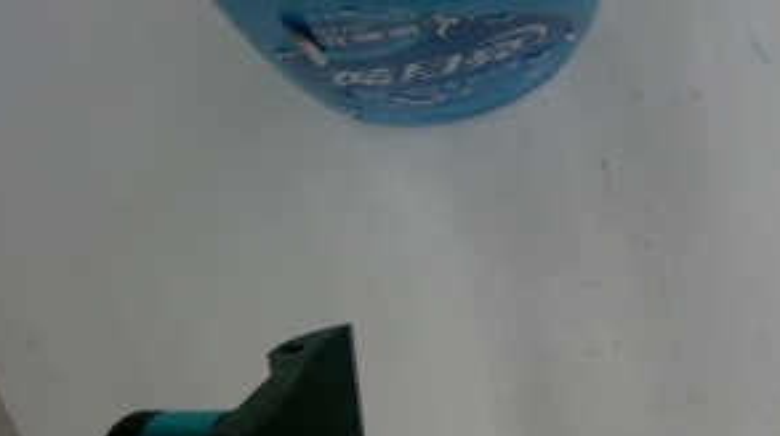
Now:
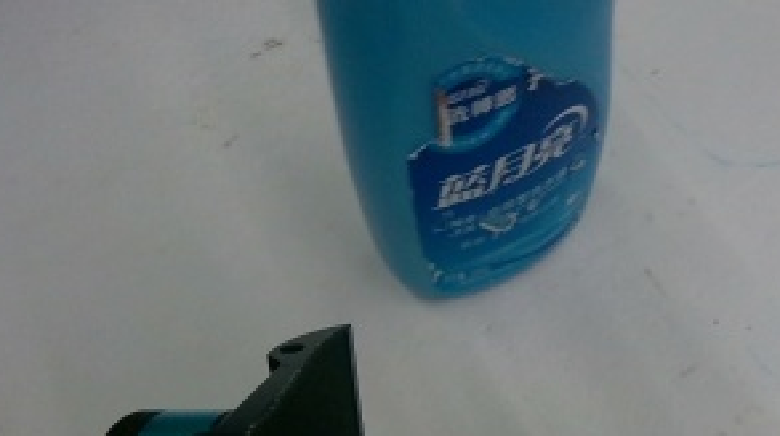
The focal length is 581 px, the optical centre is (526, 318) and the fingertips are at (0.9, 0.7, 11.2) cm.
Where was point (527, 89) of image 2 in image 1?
[436, 27]
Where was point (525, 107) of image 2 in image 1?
[441, 35]
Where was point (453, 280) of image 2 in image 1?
[374, 118]
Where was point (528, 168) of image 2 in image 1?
[456, 68]
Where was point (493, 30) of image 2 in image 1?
out of view
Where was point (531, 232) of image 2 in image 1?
[471, 100]
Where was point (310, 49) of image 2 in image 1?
out of view
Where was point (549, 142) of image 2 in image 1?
[485, 52]
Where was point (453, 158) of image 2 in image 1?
[340, 63]
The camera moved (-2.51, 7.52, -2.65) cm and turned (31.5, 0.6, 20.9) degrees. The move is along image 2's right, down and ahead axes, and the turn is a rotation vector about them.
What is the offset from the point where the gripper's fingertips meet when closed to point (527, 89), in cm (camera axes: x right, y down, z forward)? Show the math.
Same point in image 1: (436, 27)
Lens distortion: small
With the camera's turn undone = (436, 27) rotated by (-31.5, -0.6, -20.9) degrees = (404, 408)
Disparity in y = 408 - 89 = 319 px
Pixels from centre = 408 - 318 = 90 px
Depth = (focal length * move down - pixels from centre * move ahead) / disparity = (581 * 7.52 - 90 * (-2.65)) / 319 = (4369.12 - (-238.5)) / 319 = 4607.62 / 319 = 14.4 cm
Right of the camera = (x - centre x) * depth / focal length = (527 - 526) * 14.4 / 581 = 0.0 cm
Down from the camera = (y - centre y) * depth / focal length = (89 - 318) * 14.4 / 581 = -5.7 cm
Offset = (right, down, depth) - fingertips = (0.0, -5.7, 14.4) - (0.9, 0.7, 11.2) = (-0.9, -6.4, 3.2) cm
Between the fingers? no
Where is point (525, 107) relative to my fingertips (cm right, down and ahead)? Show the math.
Same point in image 1: (441, 35)
Lens distortion: small
With the camera's turn undone = (441, 35) rotated by (-31.5, -0.6, -20.9) degrees = (410, 413)
Disparity in y = 413 - 107 = 306 px
Pixels from centre = 413 - 318 = 95 px
Depth = (focal length * move down - pixels from centre * move ahead) / disparity = (581 * 7.52 - 95 * (-2.65)) / 306 = (4369.12 - (-251.75)) / 306 = 4620.87 / 306 = 15.1 cm
Right of the camera = (x - centre x) * depth / focal length = (525 - 526) * 15.1 / 581 = 0.0 cm
Down from the camera = (y - centre y) * depth / focal length = (107 - 318) * 15.1 / 581 = -5.5 cm
Offset = (right, down, depth) - fingertips = (0.0, -5.5, 15.1) - (0.9, 0.7, 11.2) = (-0.9, -6.2, 3.9) cm
Between the fingers? no
